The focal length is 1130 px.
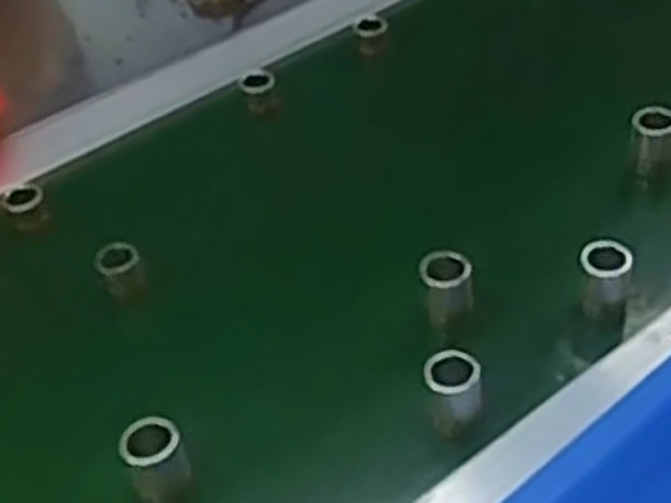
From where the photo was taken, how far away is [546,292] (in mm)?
516

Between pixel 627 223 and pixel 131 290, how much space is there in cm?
25.1

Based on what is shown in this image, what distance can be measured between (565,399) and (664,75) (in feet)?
1.155

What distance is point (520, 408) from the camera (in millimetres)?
473

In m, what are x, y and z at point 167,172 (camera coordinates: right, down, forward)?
(-0.088, -0.041, 0.616)

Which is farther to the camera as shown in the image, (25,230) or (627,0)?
(627,0)

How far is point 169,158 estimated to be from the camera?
619 millimetres

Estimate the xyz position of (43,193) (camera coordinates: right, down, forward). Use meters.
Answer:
(-0.147, -0.029, 0.593)

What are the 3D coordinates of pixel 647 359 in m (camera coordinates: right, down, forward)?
(0.139, 0.048, 0.493)

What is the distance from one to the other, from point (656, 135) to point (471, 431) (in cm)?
19.8

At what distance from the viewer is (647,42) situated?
29.59 inches

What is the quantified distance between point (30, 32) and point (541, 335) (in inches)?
19.53

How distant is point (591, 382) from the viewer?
1.568 ft

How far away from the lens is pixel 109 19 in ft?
2.424

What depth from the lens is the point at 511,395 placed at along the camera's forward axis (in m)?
0.477

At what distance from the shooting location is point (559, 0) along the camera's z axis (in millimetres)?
738

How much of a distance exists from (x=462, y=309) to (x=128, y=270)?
159 millimetres

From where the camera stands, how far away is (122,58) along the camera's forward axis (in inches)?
27.83

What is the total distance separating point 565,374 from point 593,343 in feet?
0.078
